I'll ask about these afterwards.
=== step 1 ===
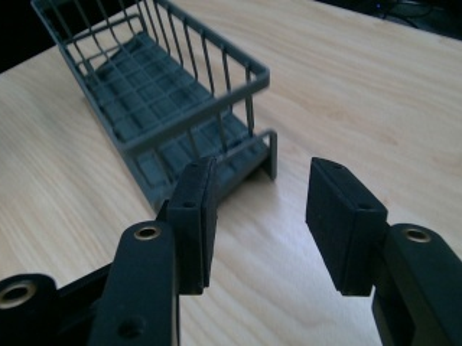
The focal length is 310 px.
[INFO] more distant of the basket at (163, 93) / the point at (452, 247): The basket at (163, 93).
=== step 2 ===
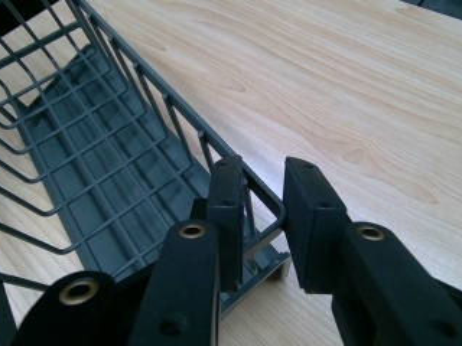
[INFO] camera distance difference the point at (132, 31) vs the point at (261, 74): 0.055 metres.
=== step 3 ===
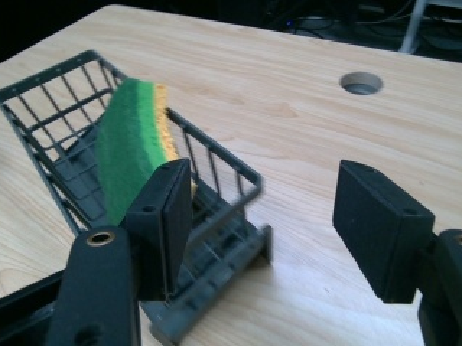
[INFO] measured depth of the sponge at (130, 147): 0.186 metres.
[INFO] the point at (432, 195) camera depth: 0.264 metres.
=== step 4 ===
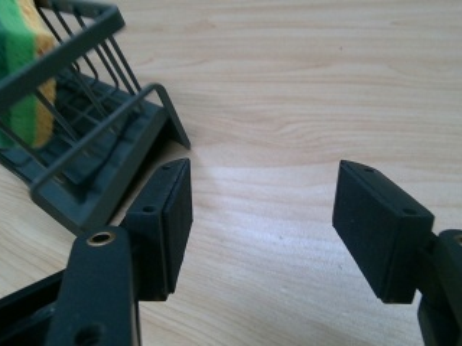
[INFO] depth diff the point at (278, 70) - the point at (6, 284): 0.067 metres.
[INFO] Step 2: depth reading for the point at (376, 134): 0.225 metres.
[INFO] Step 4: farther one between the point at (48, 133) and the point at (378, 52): The point at (378, 52).
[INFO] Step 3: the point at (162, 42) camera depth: 0.511 metres.
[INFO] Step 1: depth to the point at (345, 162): 0.256 metres.
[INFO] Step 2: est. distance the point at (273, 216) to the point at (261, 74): 0.130 metres.
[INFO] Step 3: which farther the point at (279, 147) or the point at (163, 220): The point at (279, 147).
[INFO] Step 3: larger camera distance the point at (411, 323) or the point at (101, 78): The point at (101, 78).
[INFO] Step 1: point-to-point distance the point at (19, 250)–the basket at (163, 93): 0.179 metres.
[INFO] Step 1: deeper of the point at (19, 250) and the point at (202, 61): The point at (202, 61).
